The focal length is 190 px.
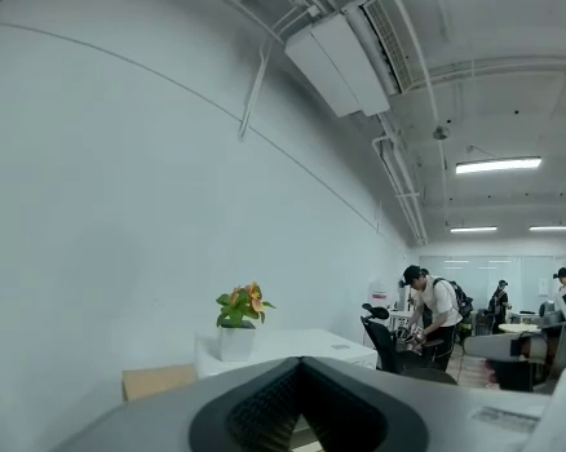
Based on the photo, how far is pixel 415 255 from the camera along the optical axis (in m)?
4.756

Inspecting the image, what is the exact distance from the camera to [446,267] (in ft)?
13.491

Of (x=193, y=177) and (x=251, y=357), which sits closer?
(x=251, y=357)

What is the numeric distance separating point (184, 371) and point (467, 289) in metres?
5.965

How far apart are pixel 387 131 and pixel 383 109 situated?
284mm

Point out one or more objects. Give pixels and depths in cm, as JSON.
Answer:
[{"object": "oven", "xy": [308, 341], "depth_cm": 44.9}]

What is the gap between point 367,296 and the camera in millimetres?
2352

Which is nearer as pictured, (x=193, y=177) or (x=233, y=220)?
(x=193, y=177)

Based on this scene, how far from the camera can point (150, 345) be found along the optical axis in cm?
65.1

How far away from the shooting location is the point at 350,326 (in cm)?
195.3

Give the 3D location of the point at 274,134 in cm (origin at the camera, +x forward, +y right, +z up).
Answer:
(141.5, -6.4, 67.1)

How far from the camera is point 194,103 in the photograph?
986 millimetres

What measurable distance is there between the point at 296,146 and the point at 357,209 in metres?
1.173

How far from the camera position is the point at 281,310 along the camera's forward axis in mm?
1223

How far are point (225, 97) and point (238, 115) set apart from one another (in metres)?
0.140

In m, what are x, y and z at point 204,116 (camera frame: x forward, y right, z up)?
(1.026, -0.432, 0.620)

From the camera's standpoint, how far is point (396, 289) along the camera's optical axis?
136.97 inches

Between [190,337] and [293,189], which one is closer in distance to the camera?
[190,337]
